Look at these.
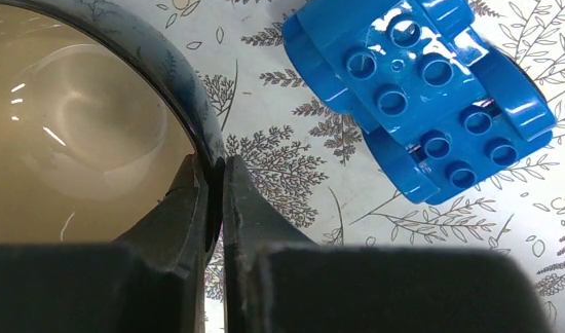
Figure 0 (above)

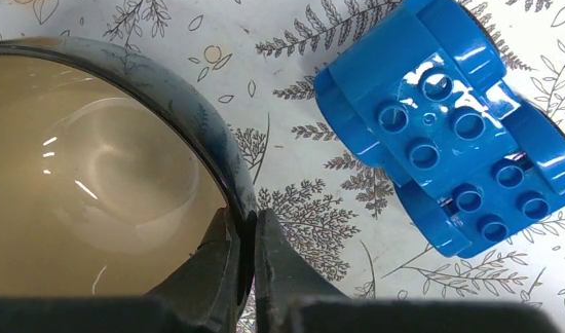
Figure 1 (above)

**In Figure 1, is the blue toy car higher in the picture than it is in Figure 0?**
no

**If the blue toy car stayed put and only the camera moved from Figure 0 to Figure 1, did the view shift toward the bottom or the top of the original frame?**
the top

